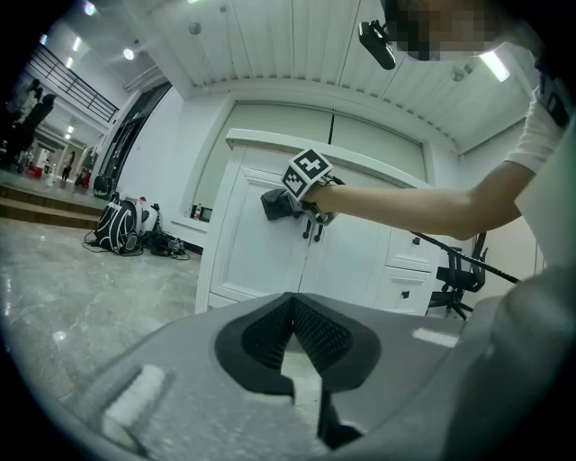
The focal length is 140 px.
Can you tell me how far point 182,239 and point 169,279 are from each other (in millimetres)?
969

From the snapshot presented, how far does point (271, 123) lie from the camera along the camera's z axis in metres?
1.68

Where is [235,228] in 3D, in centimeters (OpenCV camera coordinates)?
(-17.0, 0.2, 41.0)

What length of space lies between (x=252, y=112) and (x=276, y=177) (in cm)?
218.0

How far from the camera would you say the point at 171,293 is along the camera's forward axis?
1.775 feet

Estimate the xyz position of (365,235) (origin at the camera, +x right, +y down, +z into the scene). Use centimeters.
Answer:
(25.9, 2.7, 42.2)

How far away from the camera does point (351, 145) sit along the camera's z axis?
1.62 metres

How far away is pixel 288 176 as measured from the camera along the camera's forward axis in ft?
0.86

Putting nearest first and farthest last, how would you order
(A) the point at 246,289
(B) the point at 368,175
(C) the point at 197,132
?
(A) the point at 246,289 < (B) the point at 368,175 < (C) the point at 197,132

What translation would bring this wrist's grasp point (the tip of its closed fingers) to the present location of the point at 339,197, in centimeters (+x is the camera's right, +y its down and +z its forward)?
(9.1, -11.2, 14.2)

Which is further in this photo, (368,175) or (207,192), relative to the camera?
(207,192)

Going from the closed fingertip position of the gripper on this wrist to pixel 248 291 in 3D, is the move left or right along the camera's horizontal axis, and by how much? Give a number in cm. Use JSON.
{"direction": "left", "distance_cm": 13.6}

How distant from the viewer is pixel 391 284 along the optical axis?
40.6 cm

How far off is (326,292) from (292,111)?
2.38 metres

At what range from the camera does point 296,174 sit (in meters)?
0.24

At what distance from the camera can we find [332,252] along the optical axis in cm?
41.5

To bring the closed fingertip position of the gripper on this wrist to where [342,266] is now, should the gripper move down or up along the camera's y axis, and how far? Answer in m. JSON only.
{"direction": "down", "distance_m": 0.074}

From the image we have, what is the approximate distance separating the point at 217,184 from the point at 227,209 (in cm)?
151.5

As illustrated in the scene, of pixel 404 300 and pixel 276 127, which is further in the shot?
pixel 276 127

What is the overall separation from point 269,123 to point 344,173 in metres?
1.89

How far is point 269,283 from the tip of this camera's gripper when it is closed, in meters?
0.32

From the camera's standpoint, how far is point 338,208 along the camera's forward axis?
26.5 centimetres

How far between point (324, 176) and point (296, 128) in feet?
6.27

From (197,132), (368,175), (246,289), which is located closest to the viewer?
(246,289)

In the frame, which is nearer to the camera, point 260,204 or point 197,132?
point 260,204

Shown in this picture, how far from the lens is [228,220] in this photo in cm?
40.9

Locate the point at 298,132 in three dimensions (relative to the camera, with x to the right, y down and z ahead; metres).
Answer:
(0.127, -1.321, 1.657)
